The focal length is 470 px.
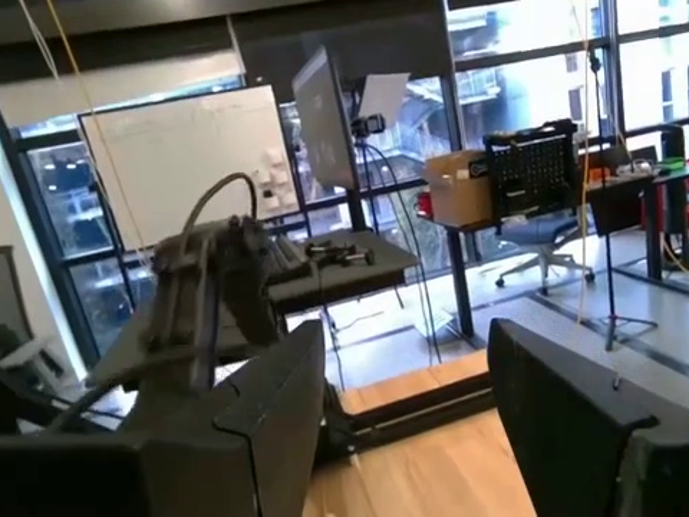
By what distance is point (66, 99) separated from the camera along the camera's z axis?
3.015 meters

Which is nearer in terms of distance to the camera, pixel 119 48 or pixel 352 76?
pixel 119 48

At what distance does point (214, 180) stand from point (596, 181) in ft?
7.625

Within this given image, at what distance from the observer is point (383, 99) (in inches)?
127.08

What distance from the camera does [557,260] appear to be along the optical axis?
346.8 centimetres

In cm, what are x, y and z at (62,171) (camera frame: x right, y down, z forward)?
(-189.5, -58.6, 320.9)

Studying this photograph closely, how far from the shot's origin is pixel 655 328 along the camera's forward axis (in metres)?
2.502

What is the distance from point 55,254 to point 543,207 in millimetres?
3157

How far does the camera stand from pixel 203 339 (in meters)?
0.335

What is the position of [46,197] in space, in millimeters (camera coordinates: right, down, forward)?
(-2009, -413, 3225)

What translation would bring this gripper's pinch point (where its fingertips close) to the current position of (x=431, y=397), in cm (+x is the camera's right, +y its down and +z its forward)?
(12.6, 20.7, 64.2)

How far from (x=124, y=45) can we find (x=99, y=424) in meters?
3.058

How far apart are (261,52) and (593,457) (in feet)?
11.519

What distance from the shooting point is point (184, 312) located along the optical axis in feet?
1.140

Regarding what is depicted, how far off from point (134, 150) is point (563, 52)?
11.074 ft

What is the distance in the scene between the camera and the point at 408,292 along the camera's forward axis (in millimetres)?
3750

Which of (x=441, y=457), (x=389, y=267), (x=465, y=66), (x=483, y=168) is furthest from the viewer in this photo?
(x=465, y=66)

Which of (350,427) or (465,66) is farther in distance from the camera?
(465,66)

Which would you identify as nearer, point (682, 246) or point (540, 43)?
point (682, 246)

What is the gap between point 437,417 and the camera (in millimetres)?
704

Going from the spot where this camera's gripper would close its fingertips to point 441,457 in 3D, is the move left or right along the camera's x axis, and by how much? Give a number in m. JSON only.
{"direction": "right", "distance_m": 0.117}

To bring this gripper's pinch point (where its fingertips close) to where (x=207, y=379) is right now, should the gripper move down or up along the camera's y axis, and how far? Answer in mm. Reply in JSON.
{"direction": "down", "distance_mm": 63}

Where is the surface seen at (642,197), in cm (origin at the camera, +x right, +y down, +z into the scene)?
(209.4, -42.9, 313.2)

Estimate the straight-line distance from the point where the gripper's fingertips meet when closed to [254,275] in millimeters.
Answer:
389

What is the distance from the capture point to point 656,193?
2906mm

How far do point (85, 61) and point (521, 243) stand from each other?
3151 millimetres

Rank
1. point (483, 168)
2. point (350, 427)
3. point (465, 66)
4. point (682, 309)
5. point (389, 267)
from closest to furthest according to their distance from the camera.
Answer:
point (350, 427)
point (389, 267)
point (483, 168)
point (682, 309)
point (465, 66)
